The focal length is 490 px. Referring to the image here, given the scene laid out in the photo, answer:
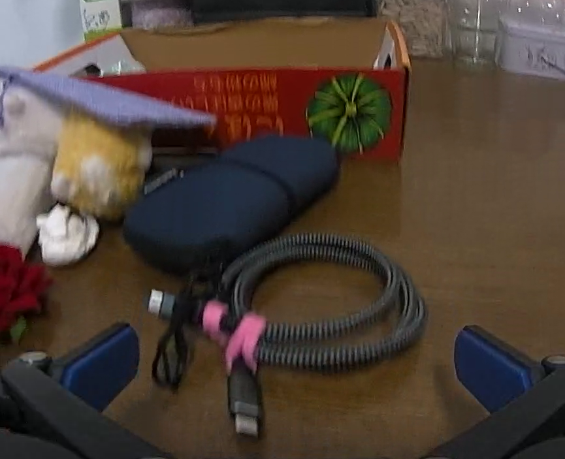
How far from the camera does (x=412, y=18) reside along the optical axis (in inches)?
23.69

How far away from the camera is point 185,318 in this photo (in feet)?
0.637

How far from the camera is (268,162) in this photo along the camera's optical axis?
0.281m

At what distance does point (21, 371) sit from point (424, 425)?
0.453 feet

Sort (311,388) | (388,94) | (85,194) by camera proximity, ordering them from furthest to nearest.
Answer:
(388,94)
(85,194)
(311,388)

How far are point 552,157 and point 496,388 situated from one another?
0.308 metres

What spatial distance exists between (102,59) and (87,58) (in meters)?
0.027

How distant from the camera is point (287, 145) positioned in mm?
301

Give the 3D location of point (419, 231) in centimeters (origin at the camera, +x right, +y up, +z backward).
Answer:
(7.8, -0.1, -27.0)

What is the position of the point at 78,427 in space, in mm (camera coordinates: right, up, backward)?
(-32, -31, -66)

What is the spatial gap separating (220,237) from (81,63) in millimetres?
348

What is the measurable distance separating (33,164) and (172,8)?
0.509 metres

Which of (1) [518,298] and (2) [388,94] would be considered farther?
(2) [388,94]

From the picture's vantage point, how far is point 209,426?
0.169 metres

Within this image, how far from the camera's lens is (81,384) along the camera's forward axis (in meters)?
0.099

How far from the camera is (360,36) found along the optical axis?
0.507 meters

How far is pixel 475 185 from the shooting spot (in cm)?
31.2

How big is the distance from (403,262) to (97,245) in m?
0.174

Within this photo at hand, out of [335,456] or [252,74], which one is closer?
[335,456]

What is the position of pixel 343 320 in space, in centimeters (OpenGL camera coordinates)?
(2.4, -3.6, -18.8)

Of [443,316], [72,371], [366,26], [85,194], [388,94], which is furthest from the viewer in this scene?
[366,26]

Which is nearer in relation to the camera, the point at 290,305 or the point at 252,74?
the point at 290,305

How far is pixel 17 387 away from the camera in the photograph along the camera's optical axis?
0.075 metres
